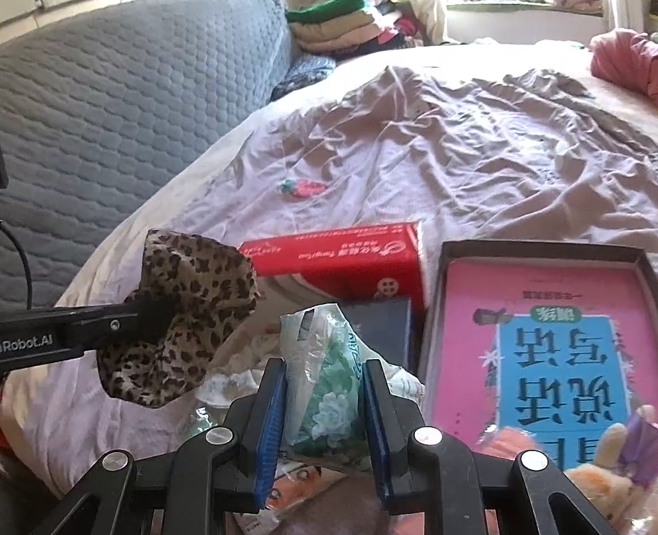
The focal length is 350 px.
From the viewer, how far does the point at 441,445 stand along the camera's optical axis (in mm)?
69

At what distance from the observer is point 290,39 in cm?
152.8

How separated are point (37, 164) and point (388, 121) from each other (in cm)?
72.0

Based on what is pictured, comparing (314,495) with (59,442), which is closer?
(314,495)

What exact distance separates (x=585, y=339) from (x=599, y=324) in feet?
0.080

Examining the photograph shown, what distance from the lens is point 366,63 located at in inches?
53.91

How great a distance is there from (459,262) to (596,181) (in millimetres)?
257

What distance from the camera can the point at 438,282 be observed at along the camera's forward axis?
29.7 centimetres

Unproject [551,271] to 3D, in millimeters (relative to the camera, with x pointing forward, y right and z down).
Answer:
(292, 216, 2)

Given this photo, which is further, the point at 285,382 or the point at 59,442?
the point at 59,442

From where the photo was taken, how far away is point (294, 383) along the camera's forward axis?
0.360 feet

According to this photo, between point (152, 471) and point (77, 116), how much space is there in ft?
2.709

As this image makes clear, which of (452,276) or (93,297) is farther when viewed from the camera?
(93,297)

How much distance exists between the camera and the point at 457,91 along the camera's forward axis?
28.72 inches

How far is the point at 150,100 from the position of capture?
0.775 m

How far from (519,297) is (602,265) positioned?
10.6 cm

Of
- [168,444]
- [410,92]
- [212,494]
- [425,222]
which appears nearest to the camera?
[212,494]

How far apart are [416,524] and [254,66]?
147.6cm

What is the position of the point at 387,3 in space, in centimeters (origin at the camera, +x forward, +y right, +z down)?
(189.3, 40.2, -182.3)

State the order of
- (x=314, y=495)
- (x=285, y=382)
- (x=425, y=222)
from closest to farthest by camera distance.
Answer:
(x=285, y=382)
(x=314, y=495)
(x=425, y=222)

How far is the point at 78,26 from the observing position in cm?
54.8

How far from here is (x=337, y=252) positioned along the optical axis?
0.948 ft

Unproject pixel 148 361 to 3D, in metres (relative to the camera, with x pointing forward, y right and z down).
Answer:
(0.154, -0.090, 0.046)
